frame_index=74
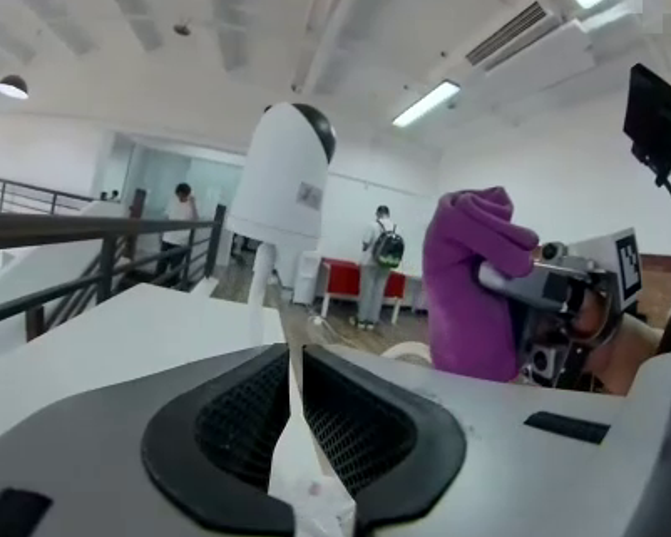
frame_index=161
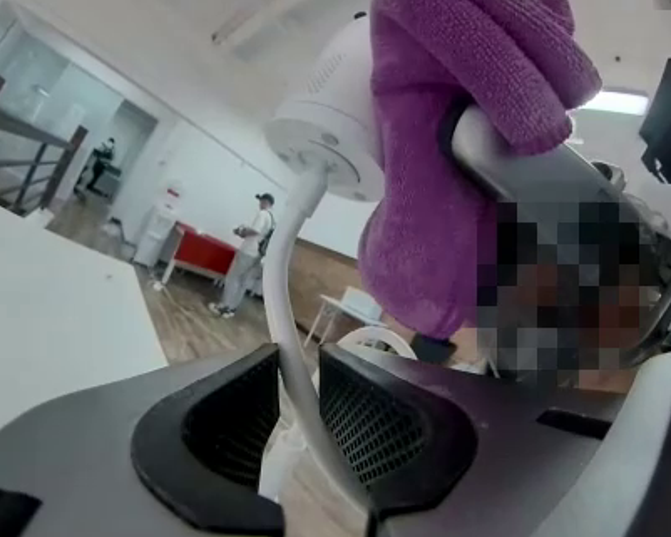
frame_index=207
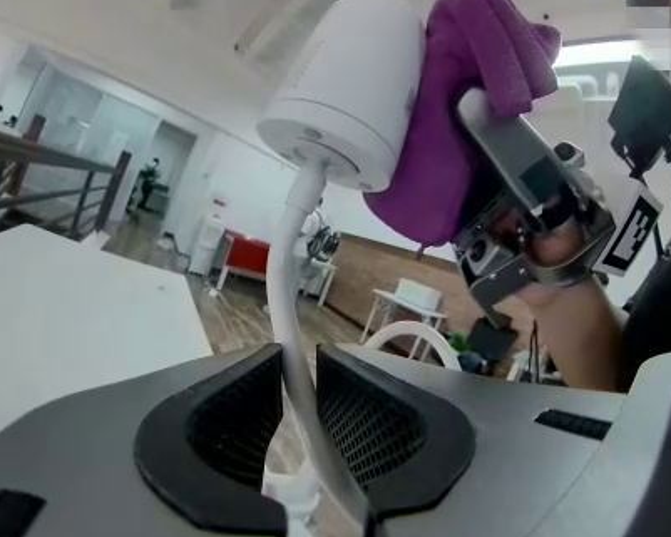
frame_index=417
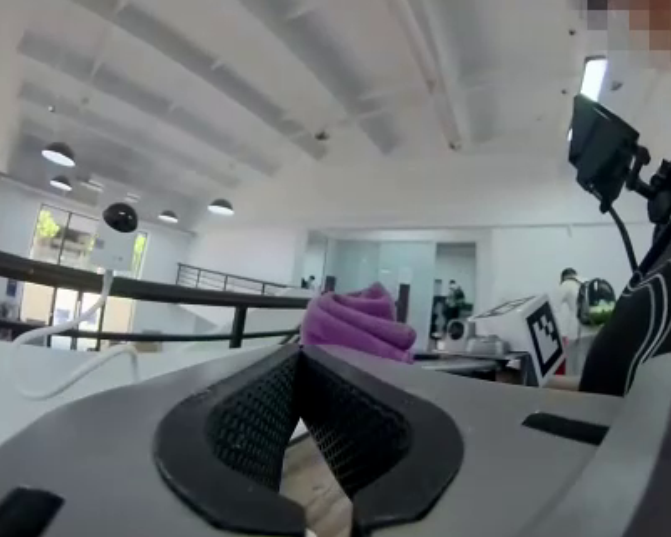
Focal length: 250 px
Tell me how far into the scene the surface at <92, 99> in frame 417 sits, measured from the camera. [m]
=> About 2.59 meters.
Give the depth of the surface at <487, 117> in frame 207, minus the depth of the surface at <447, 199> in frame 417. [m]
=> -3.81 meters.
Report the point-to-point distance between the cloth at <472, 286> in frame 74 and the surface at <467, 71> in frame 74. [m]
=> About 3.29 meters.
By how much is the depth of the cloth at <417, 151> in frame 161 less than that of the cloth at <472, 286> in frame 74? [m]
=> 0.09 meters.
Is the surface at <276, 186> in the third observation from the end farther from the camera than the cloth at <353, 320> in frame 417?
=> Yes.
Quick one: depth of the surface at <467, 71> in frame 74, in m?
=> About 2.20 meters.
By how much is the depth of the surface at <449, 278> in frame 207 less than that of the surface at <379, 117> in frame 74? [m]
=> 0.77 meters.
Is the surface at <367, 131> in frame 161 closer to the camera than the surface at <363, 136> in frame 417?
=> Yes.
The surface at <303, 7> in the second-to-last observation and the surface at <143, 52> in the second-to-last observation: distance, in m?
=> About 2.50 meters.
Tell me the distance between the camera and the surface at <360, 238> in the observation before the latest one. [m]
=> About 4.49 meters.
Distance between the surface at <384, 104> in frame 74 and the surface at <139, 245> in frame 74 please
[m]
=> About 5.01 meters.
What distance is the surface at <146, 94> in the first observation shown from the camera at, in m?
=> About 2.98 meters.
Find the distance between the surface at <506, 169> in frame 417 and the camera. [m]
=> About 3.41 meters.
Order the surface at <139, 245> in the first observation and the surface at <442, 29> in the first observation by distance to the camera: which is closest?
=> The surface at <442, 29> in the first observation.
